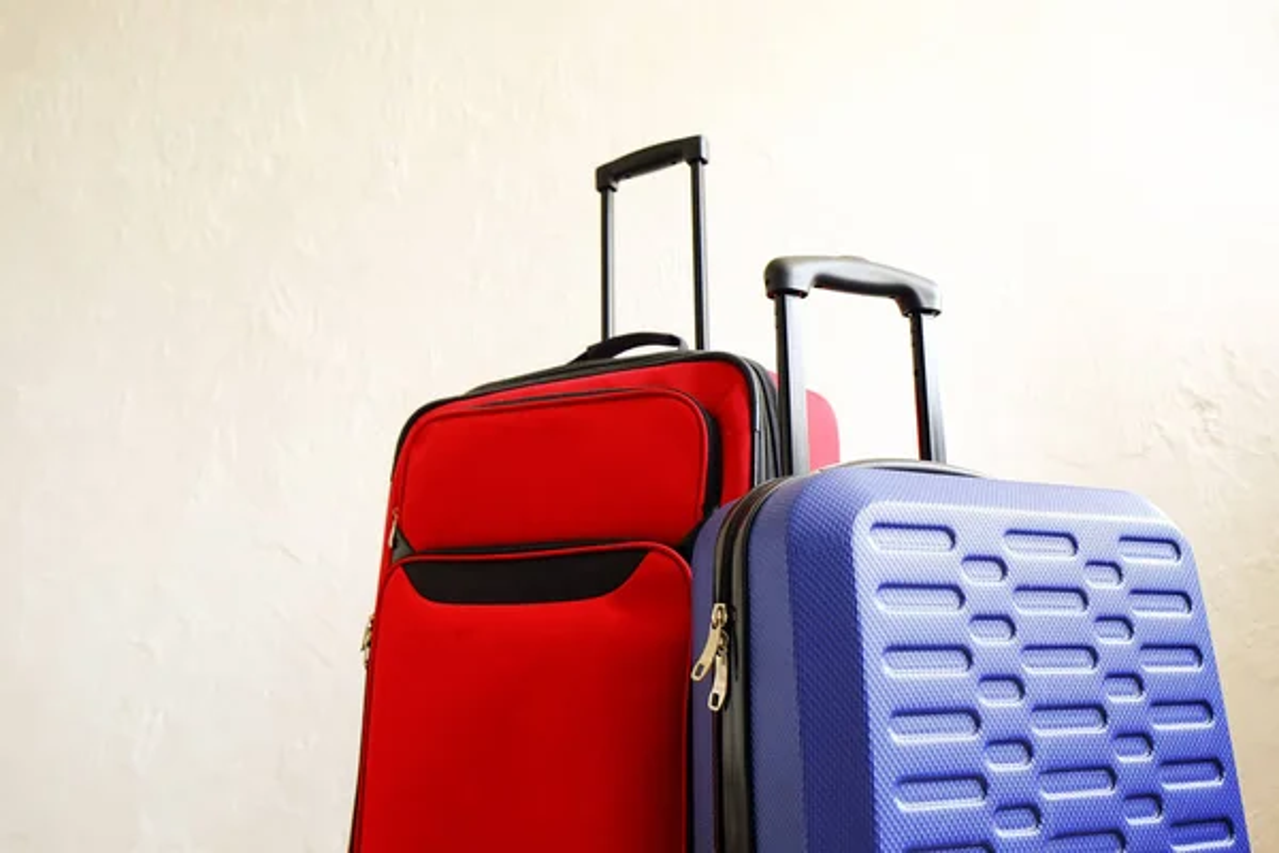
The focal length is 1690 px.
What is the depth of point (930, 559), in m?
1.421
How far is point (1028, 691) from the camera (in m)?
1.438
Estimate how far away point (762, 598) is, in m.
1.432
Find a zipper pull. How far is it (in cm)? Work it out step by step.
Pixel: (715, 657)
Edge pixels: (713, 709), (719, 604)
Apparent span = sqrt((719 - 713)^2 + (709 - 604)^2) = 105 px
Physical span ≈ 9.0 cm
Distance from the camera = focal length * physical span / apparent span = 1690 * 9.0 / 105 = 144.9 cm
